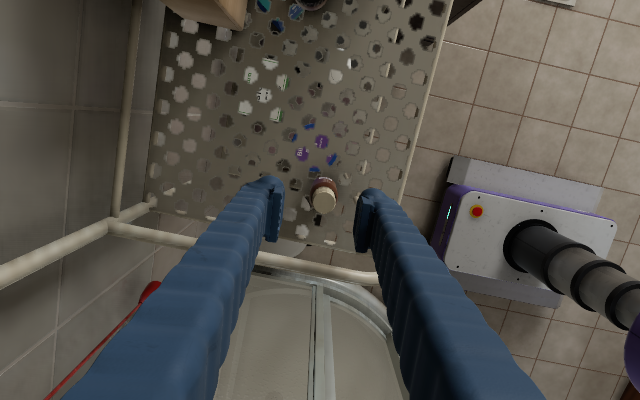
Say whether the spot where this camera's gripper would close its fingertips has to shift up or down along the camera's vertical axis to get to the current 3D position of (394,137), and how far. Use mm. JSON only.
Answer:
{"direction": "up", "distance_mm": 76}

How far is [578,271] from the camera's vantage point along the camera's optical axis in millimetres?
985

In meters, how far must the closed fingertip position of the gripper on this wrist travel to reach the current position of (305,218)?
0.109

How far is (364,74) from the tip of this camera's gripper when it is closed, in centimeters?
16.5

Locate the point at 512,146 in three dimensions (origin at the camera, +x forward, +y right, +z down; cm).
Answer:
(147.6, 76.2, -21.2)

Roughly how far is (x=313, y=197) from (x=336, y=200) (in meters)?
0.027

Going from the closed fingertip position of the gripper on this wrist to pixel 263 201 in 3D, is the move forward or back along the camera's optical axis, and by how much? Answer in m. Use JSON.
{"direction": "back", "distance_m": 0.048}

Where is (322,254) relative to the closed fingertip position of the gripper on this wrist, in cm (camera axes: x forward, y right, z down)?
(126.4, 1.1, 21.8)

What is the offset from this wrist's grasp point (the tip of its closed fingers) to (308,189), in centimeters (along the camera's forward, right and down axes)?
(10.1, -1.2, -2.2)

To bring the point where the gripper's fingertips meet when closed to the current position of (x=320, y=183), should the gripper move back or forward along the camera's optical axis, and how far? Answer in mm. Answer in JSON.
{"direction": "forward", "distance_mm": 54}

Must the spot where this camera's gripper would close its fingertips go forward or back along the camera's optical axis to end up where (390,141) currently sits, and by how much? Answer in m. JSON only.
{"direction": "forward", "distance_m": 0.091}

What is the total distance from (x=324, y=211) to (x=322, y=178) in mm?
55

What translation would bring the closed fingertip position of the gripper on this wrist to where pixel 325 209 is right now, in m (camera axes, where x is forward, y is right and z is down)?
(0.034, 0.006, -0.002)

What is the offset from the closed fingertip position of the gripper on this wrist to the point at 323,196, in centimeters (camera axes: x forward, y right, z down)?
(3.1, 0.4, -1.3)

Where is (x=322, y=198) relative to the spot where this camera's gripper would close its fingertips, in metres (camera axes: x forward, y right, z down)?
(0.032, 0.003, -0.012)

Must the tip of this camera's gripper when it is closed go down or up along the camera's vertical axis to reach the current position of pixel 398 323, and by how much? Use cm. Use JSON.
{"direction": "down", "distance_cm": 3.8}

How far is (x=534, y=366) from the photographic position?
1.676 meters

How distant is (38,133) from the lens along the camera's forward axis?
266 mm

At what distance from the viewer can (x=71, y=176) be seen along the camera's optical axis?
314 millimetres

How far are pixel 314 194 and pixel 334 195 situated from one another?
0.022 metres
